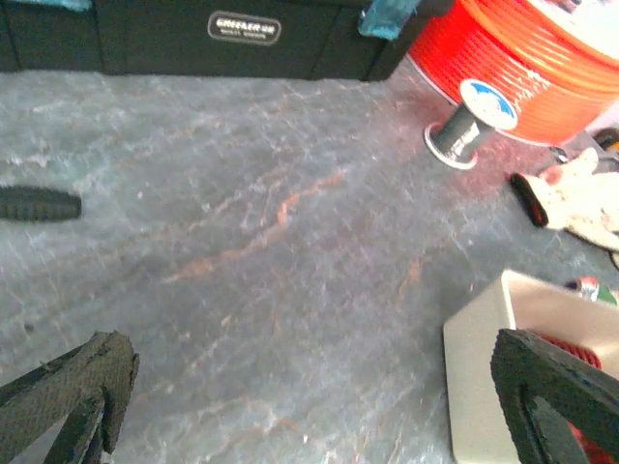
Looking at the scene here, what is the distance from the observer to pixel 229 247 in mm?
260

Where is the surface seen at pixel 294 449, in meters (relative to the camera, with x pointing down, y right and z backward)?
(0.117, -0.011, -0.206)

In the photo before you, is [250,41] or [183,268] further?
[250,41]

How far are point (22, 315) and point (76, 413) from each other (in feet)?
0.515

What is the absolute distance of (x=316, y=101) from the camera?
0.383 meters

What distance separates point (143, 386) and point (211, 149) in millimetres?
182

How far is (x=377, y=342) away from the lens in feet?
0.845

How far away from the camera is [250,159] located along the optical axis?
0.311 meters

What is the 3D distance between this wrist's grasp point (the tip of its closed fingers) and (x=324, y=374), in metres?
0.148

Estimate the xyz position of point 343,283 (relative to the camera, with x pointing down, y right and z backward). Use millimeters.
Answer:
(35, 21, -275)

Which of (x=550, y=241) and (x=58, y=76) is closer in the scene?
(x=58, y=76)

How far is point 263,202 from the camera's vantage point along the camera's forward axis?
291mm

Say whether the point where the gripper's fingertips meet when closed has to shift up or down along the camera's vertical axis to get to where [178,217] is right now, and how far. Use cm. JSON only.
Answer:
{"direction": "up", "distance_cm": 4.6}

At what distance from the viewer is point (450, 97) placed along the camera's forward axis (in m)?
0.466

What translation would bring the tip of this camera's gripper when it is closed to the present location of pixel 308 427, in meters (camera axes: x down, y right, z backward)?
(0.076, -0.005, -0.118)

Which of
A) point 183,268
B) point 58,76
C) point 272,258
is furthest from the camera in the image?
point 58,76

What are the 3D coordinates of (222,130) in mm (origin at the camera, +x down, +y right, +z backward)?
(-90, -78, -318)

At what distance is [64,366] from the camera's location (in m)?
0.076

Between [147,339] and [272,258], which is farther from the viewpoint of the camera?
[272,258]

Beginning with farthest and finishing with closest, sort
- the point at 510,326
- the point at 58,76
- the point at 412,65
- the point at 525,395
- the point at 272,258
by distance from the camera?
the point at 412,65, the point at 58,76, the point at 272,258, the point at 510,326, the point at 525,395

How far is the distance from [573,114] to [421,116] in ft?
0.636

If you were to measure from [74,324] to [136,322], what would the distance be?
3.1 centimetres

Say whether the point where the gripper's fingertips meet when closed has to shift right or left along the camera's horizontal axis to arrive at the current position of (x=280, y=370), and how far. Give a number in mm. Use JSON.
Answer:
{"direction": "left", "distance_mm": 21}

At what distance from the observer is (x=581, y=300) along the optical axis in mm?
253

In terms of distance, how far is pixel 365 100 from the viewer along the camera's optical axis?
16.26 inches

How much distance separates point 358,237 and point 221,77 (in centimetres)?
20.1

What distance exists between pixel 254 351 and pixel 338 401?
0.059 m
